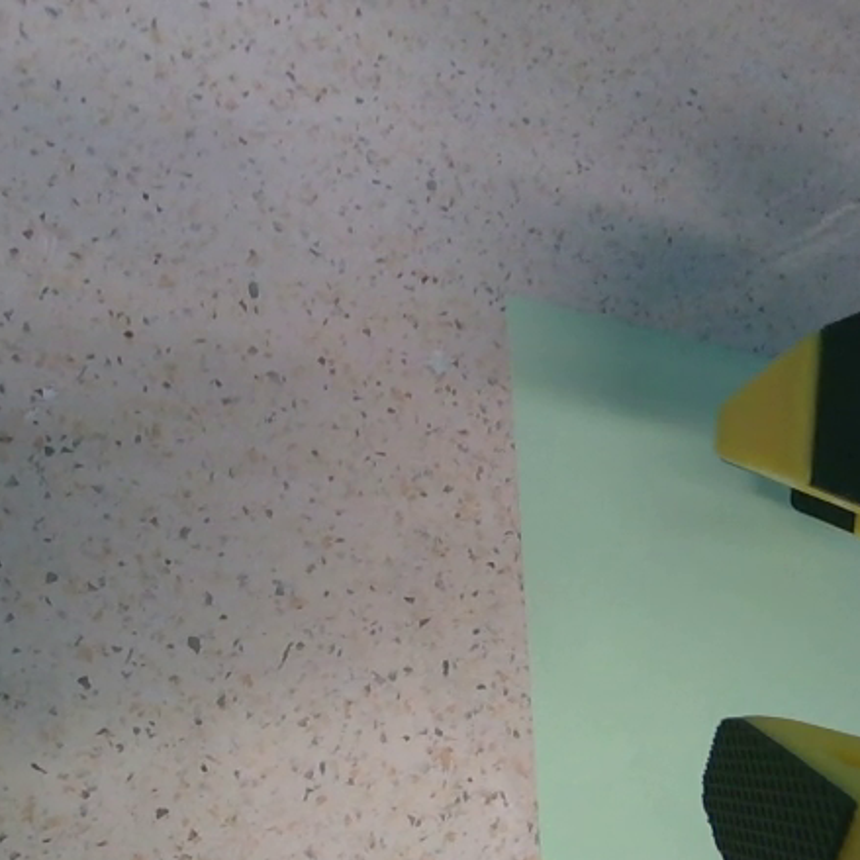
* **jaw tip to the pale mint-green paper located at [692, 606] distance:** 0.21 metres
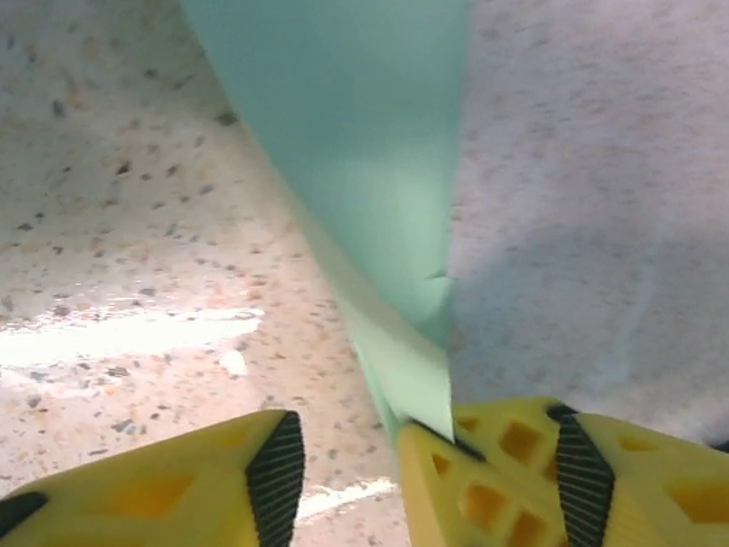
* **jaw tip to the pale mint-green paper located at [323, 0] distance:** 0.09 metres
